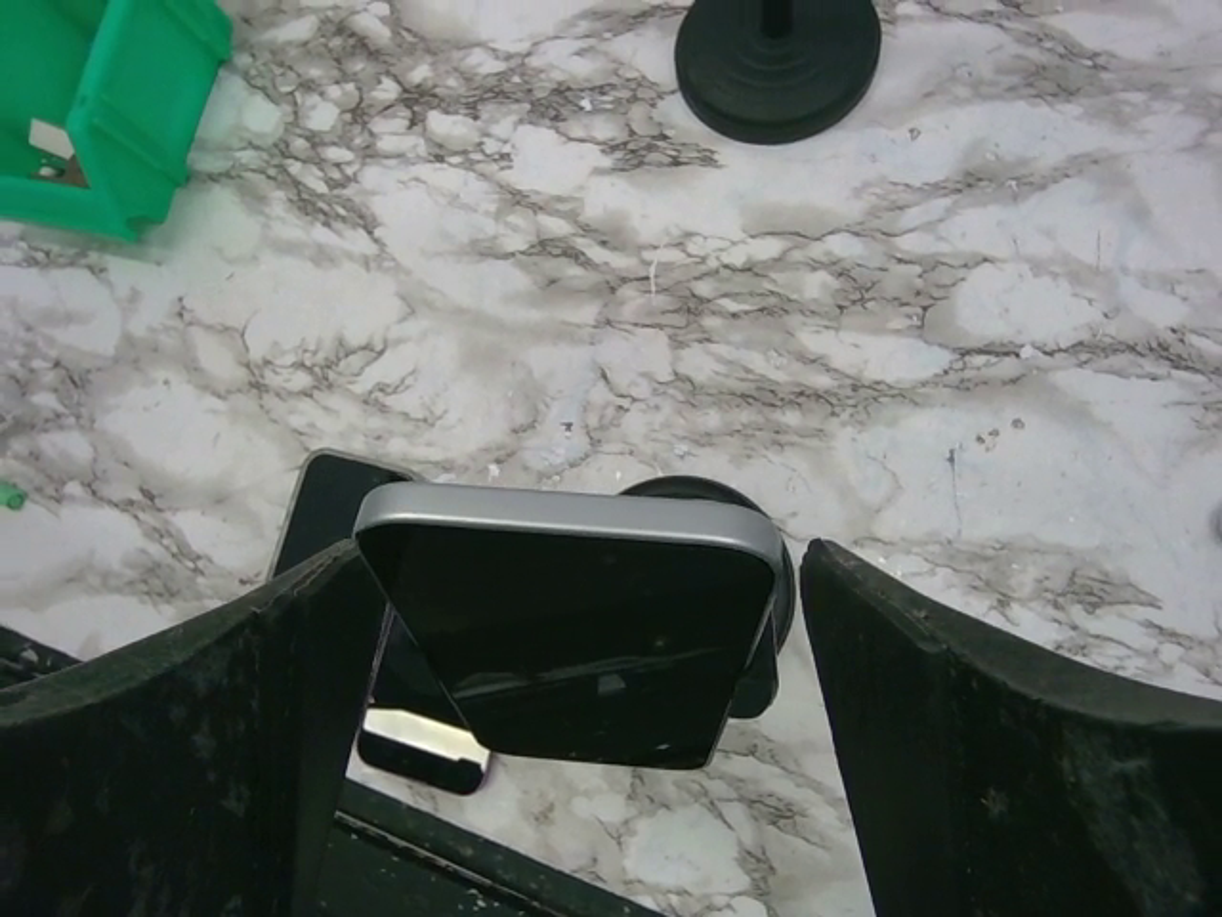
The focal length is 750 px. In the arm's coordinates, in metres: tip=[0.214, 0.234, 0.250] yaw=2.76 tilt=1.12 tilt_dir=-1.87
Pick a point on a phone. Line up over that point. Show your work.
Phone: at (587, 625)
Going straight down, the gripper lands at: (587, 562)
Error right in the image ≈ 0.001 m
Error up in the image ≈ -0.014 m
Image right, in the arm's axes = (cos(yaw), sin(yaw)) = (cos(2.76), sin(2.76)) = (-0.928, 0.372)
Image up, in the arm's axes = (-sin(yaw), cos(yaw)) = (-0.372, -0.928)
Move = error right × image right + error up × image up = 0.001 × (-0.928, 0.372) + (-0.014) × (-0.372, -0.928) = (0.004, 0.013) m
Goal = tip + move = (0.214, 0.234) + (0.004, 0.013) = (0.218, 0.247) m
Length of the move = √(0.004² + 0.013²) = 0.014 m
Lined up before moving (within 0.02 m)? 0.014 < 0.02, so yes
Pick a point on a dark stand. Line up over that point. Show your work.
Dark stand: at (774, 71)
Going straight down, the gripper lands at: (587, 562)
Error right in the image ≈ 0.056 m
Error up in the image ≈ 0.284 m
Image right, in the arm's axes = (cos(yaw), sin(yaw)) = (cos(2.76), sin(2.76)) = (-0.928, 0.372)
Image up, in the arm's axes = (-sin(yaw), cos(yaw)) = (-0.372, -0.928)
Move = error right × image right + error up × image up = 0.056 × (-0.928, 0.372) + 0.284 × (-0.372, -0.928) = (-0.158, -0.243) m
Goal = tip + move = (0.214, 0.234) + (-0.158, -0.243) = (0.056, -0.009) m
Length of the move = √((-0.158)² + (-0.243)²) = 0.290 m
Lined up before moving (within 0.02 m)? 0.290 ≥ 0.02, so no
